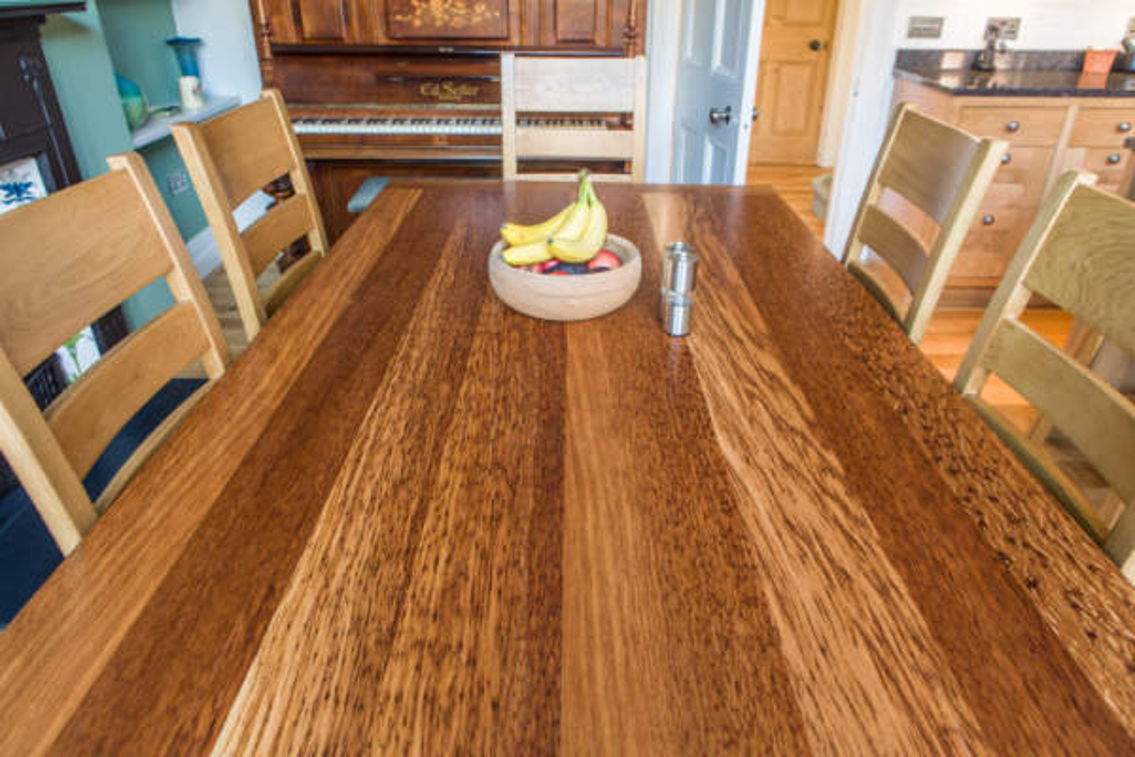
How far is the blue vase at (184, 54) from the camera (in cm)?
324.1
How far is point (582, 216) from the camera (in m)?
1.161
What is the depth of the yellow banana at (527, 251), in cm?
115.9
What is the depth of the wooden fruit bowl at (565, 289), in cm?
112.6
